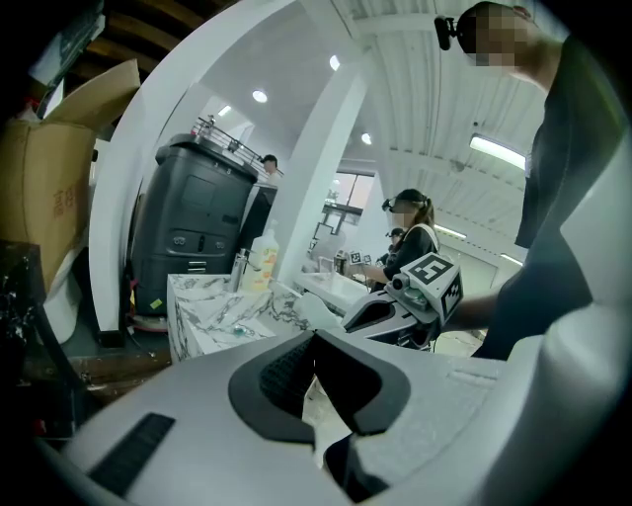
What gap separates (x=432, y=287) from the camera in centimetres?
16.3

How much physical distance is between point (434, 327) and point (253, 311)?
2.071ft

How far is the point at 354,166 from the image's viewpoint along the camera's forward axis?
15.175 feet

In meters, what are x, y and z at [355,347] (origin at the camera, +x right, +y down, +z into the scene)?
(0.024, 0.056, 0.078)

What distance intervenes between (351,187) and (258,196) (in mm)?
5048

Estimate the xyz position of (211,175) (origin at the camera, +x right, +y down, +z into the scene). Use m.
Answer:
(-0.506, -0.377, 0.591)

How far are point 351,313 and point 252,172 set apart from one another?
0.85 meters

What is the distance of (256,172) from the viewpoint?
2.496 ft

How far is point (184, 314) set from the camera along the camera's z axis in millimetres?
254

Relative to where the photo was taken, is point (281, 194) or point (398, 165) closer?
point (281, 194)

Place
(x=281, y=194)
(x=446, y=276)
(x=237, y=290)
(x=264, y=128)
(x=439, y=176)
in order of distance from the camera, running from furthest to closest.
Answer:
(x=264, y=128)
(x=439, y=176)
(x=281, y=194)
(x=237, y=290)
(x=446, y=276)

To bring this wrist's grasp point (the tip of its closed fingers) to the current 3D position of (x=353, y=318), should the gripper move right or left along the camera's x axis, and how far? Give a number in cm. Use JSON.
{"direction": "right", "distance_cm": 4.5}

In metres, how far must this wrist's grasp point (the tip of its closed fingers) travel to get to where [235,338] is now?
0.52

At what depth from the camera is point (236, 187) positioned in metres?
0.74

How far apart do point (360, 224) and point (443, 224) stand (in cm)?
273.2

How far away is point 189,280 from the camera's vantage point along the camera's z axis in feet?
1.31

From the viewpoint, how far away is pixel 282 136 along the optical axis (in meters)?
3.60

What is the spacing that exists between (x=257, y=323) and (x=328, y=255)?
4.510ft

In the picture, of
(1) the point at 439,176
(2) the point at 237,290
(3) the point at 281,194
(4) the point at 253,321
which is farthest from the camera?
(1) the point at 439,176

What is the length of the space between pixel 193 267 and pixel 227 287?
33.6 centimetres

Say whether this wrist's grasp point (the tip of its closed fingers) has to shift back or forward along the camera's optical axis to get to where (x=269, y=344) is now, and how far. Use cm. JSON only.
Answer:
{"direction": "back", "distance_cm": 3.1}

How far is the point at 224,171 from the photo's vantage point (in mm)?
641

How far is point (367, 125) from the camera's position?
1.61 meters

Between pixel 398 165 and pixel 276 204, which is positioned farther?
pixel 398 165

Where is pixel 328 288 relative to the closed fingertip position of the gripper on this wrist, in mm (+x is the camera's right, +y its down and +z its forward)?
(75, 186, 884)

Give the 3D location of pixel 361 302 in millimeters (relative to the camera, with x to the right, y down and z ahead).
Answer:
(73, 80, 227)
